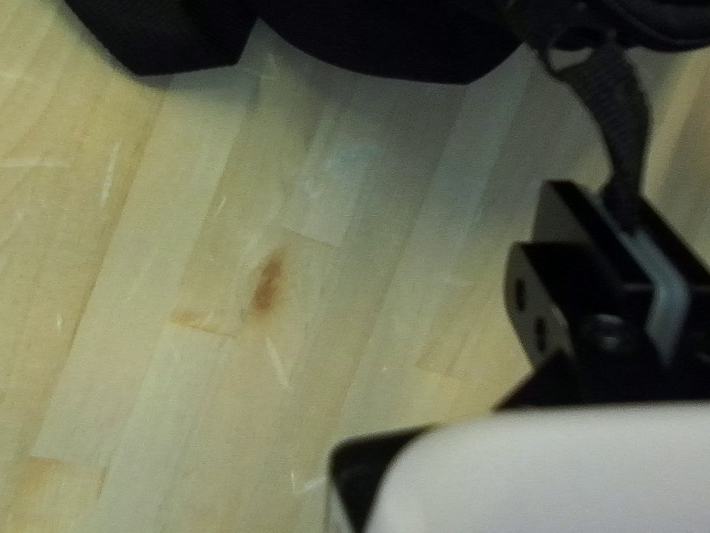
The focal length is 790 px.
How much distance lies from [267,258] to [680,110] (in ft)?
0.707

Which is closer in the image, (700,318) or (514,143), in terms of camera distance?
(700,318)

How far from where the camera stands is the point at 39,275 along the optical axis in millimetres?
233

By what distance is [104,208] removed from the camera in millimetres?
239

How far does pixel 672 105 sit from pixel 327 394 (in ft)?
0.678

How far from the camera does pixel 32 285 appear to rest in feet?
0.764

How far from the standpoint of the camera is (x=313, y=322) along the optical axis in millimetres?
294

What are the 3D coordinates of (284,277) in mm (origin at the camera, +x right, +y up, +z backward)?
(-26, -4, -282)

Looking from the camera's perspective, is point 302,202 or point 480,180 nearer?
point 302,202

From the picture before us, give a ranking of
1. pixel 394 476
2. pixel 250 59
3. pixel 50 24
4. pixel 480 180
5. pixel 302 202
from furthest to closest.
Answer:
pixel 480 180 → pixel 302 202 → pixel 250 59 → pixel 50 24 → pixel 394 476

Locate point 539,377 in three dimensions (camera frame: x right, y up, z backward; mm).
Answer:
(28, -17, -127)

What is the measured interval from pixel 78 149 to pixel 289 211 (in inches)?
3.03

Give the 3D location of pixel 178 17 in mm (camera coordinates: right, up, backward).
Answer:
(-52, 73, -225)

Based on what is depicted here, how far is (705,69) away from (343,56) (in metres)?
0.206

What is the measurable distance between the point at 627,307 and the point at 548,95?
21.3cm

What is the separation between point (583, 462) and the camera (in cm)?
8.8

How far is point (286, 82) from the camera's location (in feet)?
0.860

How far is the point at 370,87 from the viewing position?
281mm

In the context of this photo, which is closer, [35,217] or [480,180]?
[35,217]

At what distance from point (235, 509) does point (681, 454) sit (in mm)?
234

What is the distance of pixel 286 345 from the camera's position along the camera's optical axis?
0.952 feet

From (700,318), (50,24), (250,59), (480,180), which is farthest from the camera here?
(480,180)

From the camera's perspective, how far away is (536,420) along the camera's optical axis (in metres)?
0.096
